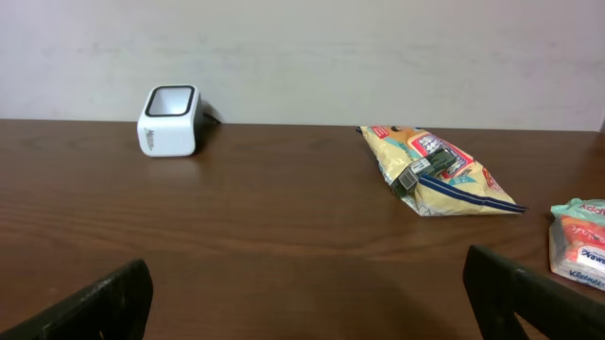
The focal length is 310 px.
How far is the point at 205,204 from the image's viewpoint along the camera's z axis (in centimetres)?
39.9

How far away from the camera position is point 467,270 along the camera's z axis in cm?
9.3

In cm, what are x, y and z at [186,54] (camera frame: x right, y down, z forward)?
(-20.5, -20.7, 55.3)

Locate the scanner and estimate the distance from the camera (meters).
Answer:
(170, 120), 0.470 meters

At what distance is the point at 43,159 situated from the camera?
0.500 m

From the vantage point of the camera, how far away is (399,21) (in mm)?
507

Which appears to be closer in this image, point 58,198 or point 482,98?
point 58,198

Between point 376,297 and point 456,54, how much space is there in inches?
17.78

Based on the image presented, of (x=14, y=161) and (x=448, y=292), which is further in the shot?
(x=14, y=161)

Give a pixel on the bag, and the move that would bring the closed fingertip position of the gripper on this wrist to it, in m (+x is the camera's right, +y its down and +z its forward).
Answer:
(437,170), offset (0.163, -0.032, 0.268)

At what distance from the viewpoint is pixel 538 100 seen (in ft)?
1.850

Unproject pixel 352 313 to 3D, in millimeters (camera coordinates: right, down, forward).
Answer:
(46, 127, 267)

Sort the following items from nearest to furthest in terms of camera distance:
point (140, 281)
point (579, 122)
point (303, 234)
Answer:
1. point (140, 281)
2. point (303, 234)
3. point (579, 122)

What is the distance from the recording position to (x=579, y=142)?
1.818 feet

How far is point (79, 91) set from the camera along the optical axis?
60.3 cm

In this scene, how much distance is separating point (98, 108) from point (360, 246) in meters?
0.593

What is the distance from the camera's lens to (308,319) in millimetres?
262

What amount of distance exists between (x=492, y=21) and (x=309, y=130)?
35.8 cm

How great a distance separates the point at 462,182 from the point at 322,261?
0.193 metres
